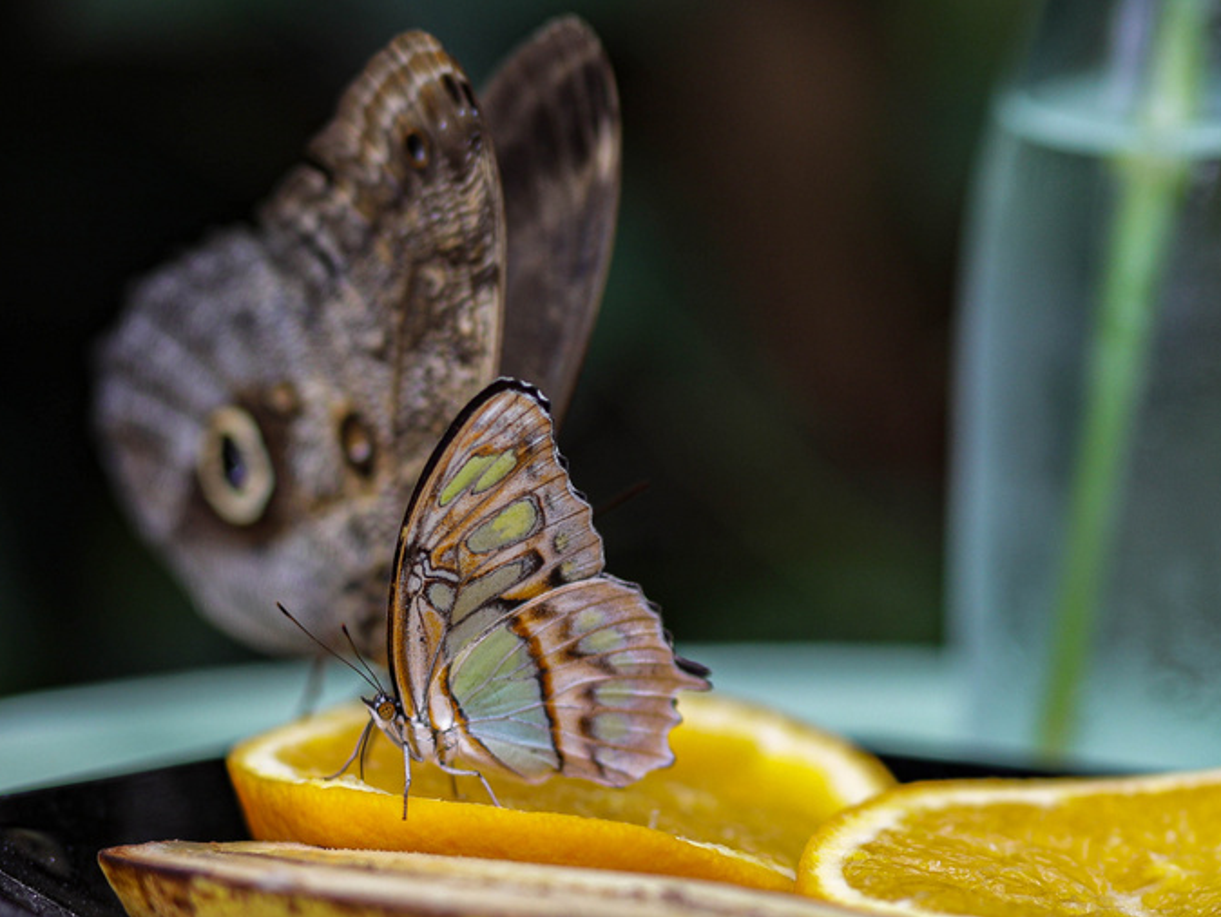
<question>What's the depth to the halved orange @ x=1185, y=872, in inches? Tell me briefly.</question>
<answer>18.2 inches.</answer>
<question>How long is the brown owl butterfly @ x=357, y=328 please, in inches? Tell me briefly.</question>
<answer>About 3.4 inches.</answer>
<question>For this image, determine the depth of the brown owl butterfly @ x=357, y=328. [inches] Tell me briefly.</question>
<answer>Approximately 19.5 inches.</answer>
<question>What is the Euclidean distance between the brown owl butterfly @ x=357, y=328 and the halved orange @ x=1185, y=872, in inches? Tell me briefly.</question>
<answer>Approximately 5.0 inches.</answer>
